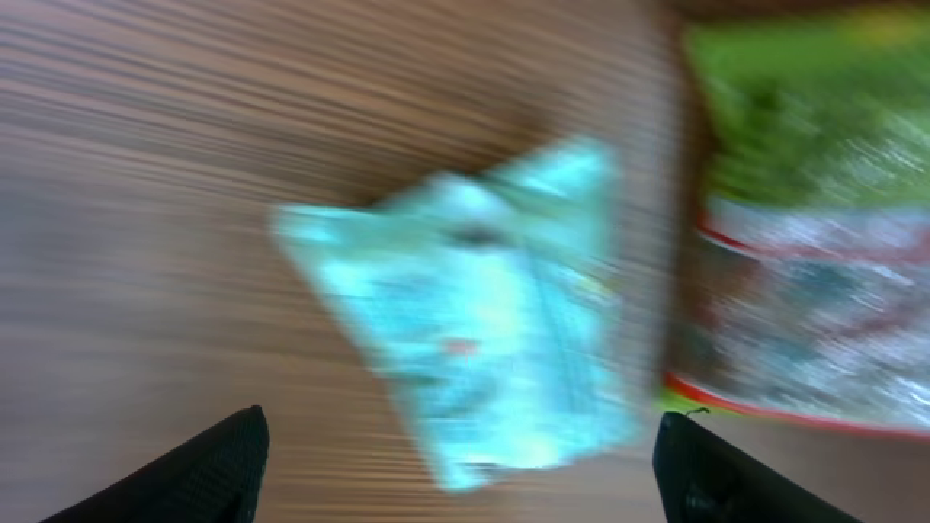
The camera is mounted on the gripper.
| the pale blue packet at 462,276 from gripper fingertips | 6.6 centimeters |
